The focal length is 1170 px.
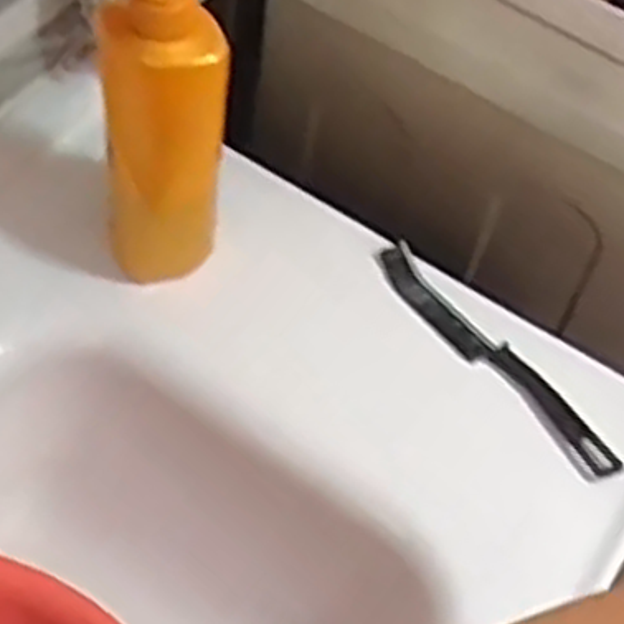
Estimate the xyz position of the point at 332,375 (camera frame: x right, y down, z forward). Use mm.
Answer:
(13, 42, 773)

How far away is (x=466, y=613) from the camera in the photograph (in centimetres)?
69.7

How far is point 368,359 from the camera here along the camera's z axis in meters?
0.78

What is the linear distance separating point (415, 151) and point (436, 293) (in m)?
0.13

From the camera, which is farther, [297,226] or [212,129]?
[297,226]

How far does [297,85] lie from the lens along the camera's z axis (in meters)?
0.89

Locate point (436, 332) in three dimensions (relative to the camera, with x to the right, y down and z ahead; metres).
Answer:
(0.083, 0.014, 0.780)

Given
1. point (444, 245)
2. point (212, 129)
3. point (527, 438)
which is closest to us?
point (212, 129)

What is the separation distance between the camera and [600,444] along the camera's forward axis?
737 mm

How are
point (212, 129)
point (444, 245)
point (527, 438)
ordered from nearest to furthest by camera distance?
point (212, 129) → point (527, 438) → point (444, 245)

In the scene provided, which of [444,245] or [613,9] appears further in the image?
[444,245]

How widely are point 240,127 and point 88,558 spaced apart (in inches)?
14.69

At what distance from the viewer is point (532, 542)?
0.72 meters

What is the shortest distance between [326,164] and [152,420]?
0.28 metres

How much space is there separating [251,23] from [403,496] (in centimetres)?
37.2

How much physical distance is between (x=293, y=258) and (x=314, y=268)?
17 mm

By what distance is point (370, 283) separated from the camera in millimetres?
804

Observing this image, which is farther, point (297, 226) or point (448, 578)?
point (297, 226)

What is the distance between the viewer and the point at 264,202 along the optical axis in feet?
2.72

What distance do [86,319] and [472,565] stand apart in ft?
0.97

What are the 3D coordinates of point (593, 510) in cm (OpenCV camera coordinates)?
(17.2, 12.1, 72.5)

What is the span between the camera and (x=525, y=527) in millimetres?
722

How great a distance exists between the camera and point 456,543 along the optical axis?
0.72 meters
